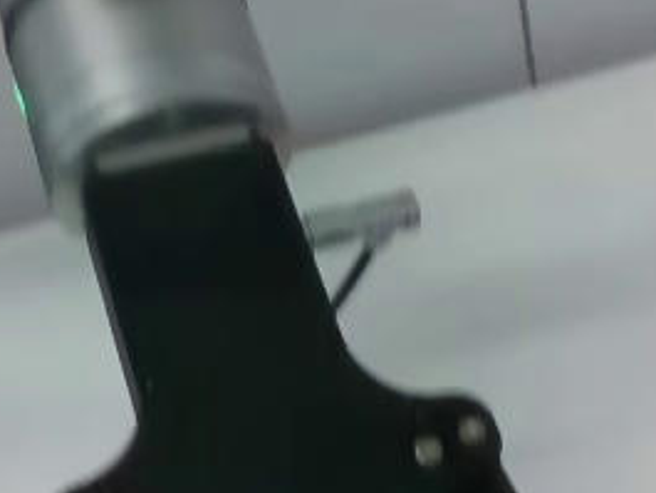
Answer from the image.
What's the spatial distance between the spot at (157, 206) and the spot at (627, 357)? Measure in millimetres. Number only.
265
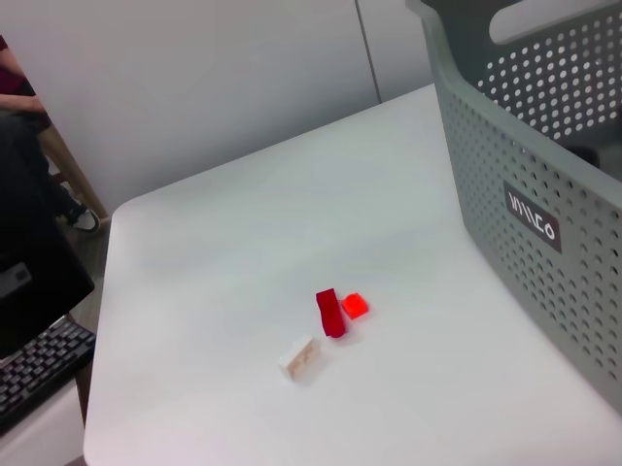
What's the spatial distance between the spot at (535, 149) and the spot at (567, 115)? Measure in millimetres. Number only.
251
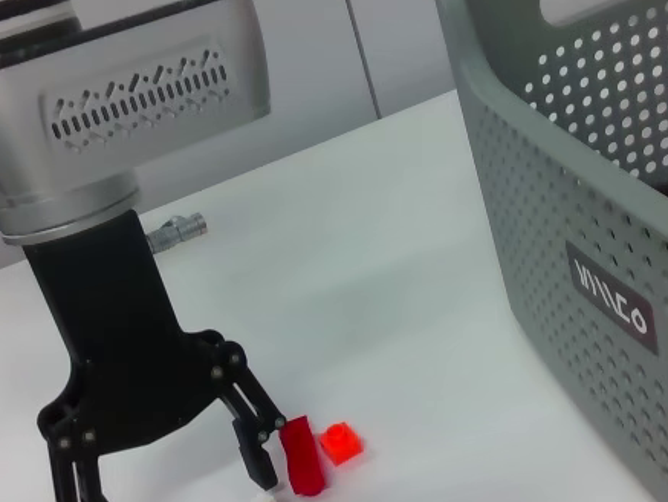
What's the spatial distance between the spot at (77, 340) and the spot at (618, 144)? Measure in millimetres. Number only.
299
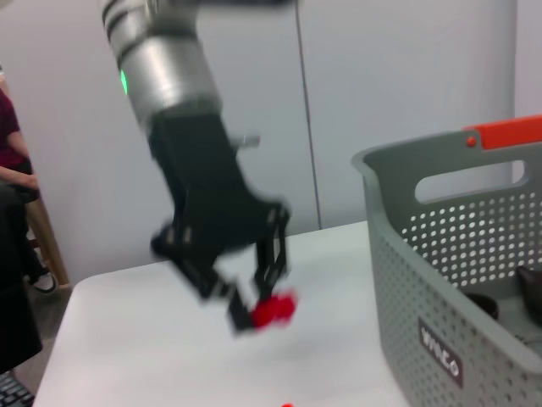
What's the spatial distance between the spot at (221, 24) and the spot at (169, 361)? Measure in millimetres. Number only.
438
